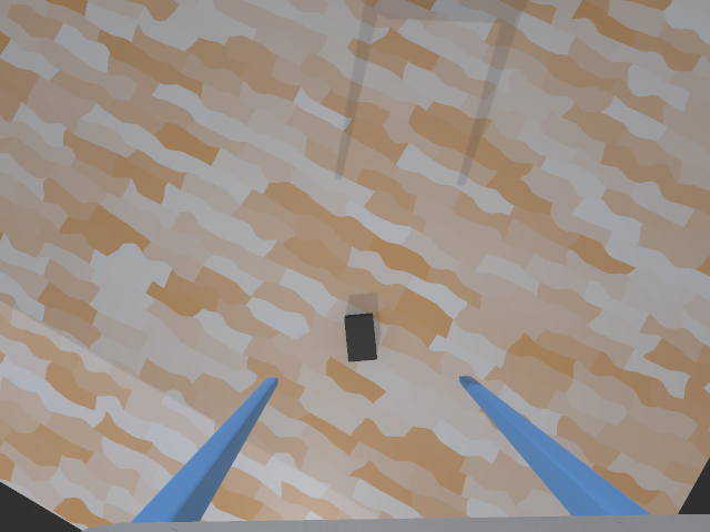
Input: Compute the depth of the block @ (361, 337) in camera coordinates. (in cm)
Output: 24.6 cm
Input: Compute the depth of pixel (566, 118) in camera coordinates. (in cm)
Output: 25.6 cm
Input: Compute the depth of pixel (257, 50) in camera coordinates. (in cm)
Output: 26.7 cm
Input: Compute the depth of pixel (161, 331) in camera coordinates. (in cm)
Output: 26.8 cm
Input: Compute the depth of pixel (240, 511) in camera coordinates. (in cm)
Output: 26.5 cm
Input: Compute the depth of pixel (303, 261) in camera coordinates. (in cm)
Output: 26.4 cm
